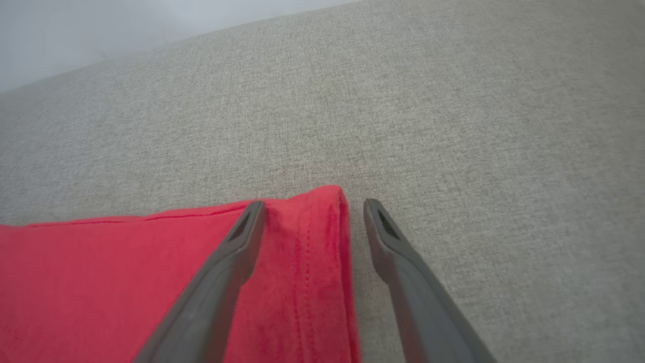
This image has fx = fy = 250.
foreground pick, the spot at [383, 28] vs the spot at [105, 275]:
The spot at [105, 275]
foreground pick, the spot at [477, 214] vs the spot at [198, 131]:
The spot at [477, 214]
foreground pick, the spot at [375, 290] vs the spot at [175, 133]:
The spot at [375, 290]
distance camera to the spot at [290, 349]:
4 in
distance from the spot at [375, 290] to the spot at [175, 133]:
6 in
